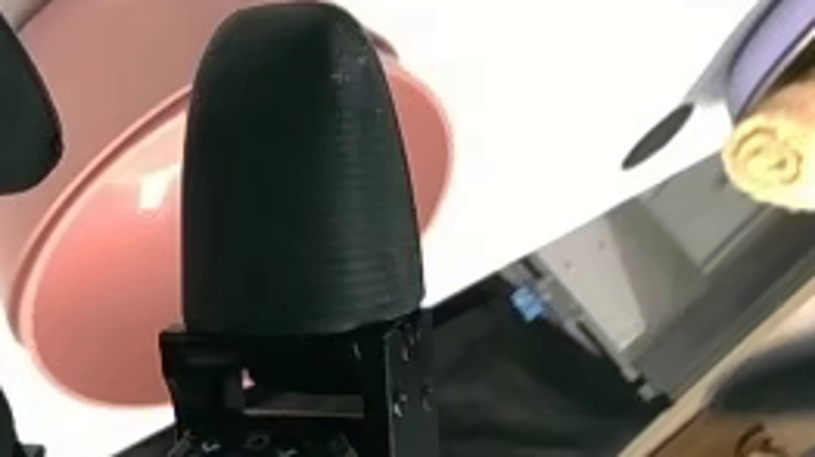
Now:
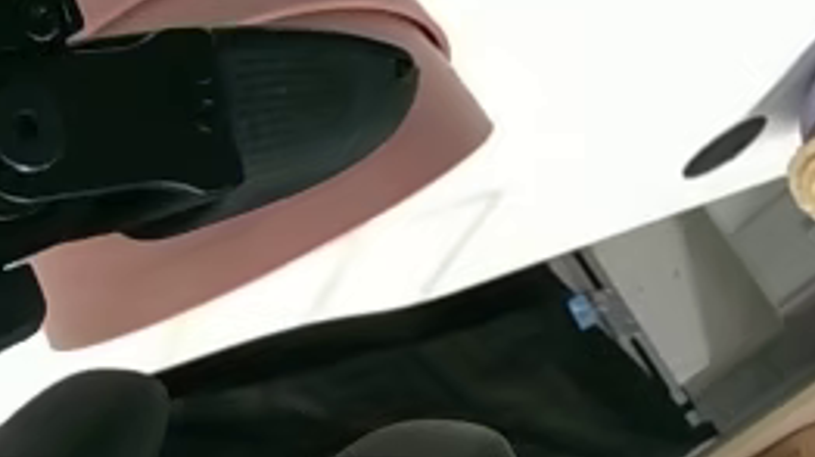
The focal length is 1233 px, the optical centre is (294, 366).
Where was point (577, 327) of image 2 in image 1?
[523, 320]
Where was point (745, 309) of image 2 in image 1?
[672, 274]
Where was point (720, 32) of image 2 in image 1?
[647, 34]
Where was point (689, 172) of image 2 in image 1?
[626, 164]
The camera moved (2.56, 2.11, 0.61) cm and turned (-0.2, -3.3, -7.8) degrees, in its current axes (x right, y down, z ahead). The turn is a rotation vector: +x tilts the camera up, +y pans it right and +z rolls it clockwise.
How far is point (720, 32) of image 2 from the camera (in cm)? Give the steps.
In image 1: (647, 34)
Lens distortion: small
Corrected for the turn = (647, 34) rotated by (0.2, 3.3, 7.8) degrees = (769, 80)
Shift in x = 769 - 720 = 49 px
Pixels from centre = 769 - 294 = 475 px
Depth = (focal length · move right - pixels from centre · move ahead) / shift = (1233 · 2.56 - 475 · 0.61) / 49 = (3156.48 - 289.75) / 49 = 2866.73 / 49 = 58.5 cm
